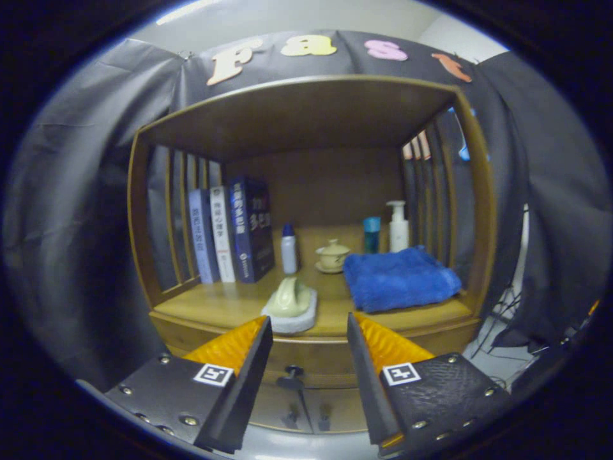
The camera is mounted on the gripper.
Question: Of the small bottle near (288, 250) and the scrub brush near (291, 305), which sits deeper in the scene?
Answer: small bottle

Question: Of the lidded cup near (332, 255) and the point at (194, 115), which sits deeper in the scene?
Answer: lidded cup near (332, 255)

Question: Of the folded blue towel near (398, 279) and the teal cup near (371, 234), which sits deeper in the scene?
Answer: teal cup

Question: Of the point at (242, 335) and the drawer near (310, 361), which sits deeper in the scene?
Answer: drawer near (310, 361)

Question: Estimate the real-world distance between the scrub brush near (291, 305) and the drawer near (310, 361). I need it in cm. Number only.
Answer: 9.5

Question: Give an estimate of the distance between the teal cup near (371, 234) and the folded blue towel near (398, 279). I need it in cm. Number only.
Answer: 20.1

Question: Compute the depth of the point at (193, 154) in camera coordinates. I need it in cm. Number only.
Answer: 45.0

